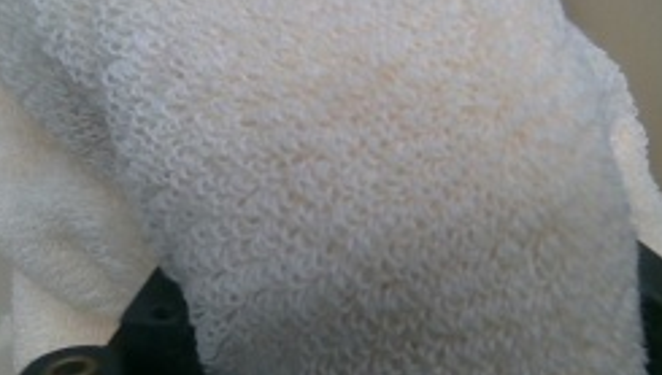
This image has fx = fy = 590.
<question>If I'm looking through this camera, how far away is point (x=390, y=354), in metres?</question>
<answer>Roughly 0.069 metres</answer>
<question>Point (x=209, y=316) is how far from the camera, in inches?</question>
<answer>Roughly 2.9 inches</answer>
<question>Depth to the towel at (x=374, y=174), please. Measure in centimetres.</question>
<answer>Roughly 6.9 centimetres</answer>
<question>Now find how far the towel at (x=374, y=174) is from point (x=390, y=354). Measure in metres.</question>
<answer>Roughly 0.022 metres</answer>
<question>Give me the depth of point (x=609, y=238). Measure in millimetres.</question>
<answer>Roughly 74 millimetres</answer>
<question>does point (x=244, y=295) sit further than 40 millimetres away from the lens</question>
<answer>Yes</answer>
